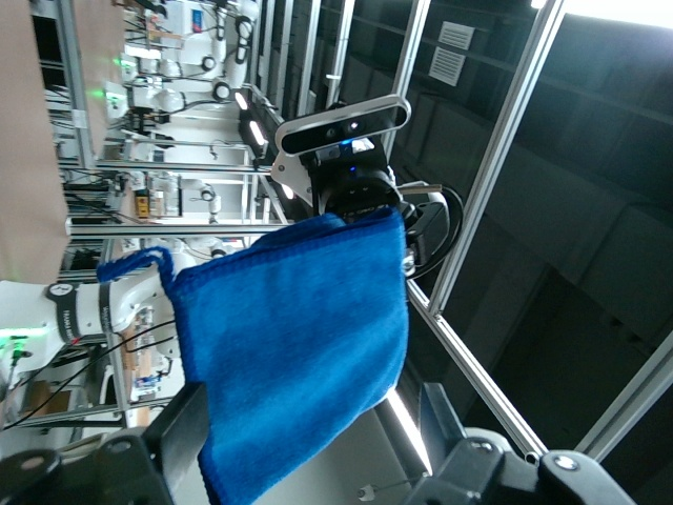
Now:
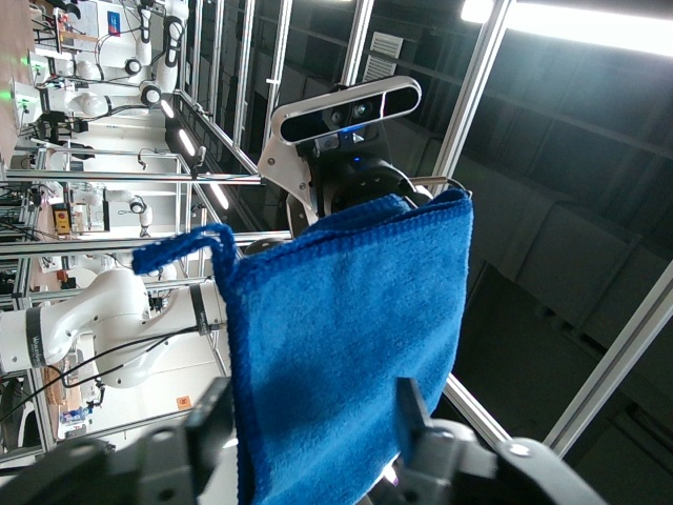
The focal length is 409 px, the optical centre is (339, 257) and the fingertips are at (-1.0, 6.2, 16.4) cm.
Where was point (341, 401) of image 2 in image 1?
[272, 377]
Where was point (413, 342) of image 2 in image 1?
[344, 334]
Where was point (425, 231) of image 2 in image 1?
[348, 245]
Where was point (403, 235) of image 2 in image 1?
[325, 248]
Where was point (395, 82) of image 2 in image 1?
[386, 101]
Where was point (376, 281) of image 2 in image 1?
[305, 284]
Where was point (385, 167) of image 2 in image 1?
[375, 177]
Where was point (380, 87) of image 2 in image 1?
[371, 106]
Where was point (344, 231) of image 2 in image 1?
[273, 246]
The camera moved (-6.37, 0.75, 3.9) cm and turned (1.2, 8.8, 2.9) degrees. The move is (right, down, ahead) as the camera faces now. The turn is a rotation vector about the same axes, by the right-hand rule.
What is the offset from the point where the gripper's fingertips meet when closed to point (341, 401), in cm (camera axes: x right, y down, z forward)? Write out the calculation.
Match in image 1: (272, 377)
Lens distortion: small
Corrected for the turn = (272, 377) rotated by (-1.2, -8.8, -2.9) degrees = (211, 396)
Disparity in x = 211 − 341 = -130 px
Pixels from centre = 211 − 339 = -128 px
Depth = (focal length × move right − pixels from centre × move ahead) ÷ disparity = (409 × (-6.37) − (-128) × 3.9) ÷ (-130) = (-2605.33 − (-499.2)) ÷ (-130) = -2106.13 ÷ (-130) = 16.2 cm
Right of the camera = (x − centre x) × depth ÷ focal length = (341 − 339) × 16.2 ÷ 409 = 0.1 cm
Down from the camera = (y − centre y) × depth ÷ focal length = (401 − 257) × 16.2 ÷ 409 = 5.7 cm
Offset = (right, down, depth) − fingertips = (0.1, 5.7, 16.2) − (-1.0, 6.2, 16.4) = (1.1, -0.5, -0.2) cm
Between the fingers? yes
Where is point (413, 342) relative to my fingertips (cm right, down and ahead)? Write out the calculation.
Match in image 1: (344, 334)
Lens distortion: small
Corrected for the turn = (344, 334) rotated by (-1.2, -8.8, -2.9) degrees = (285, 345)
Disparity in x = 285 − 413 = -128 px
Pixels from centre = 285 − 339 = -54 px
Depth = (focal length × move right − pixels from centre × move ahead) ÷ disparity = (409 × (-6.37) − (-54) × 3.9) ÷ (-128) = (-2605.33 − (-210.6)) ÷ (-128) = -2394.73 ÷ (-128) = 18.7 cm
Right of the camera = (x − centre x) × depth ÷ focal length = (413 − 339) × 18.7 ÷ 409 = 3.4 cm
Down from the camera = (y − centre y) × depth ÷ focal length = (342 − 257) × 18.7 ÷ 409 = 3.9 cm
Offset = (right, down, depth) − fingertips = (3.4, 3.9, 18.7) − (-1.0, 6.2, 16.4) = (4.4, -2.3, 2.3) cm
Between the fingers? no
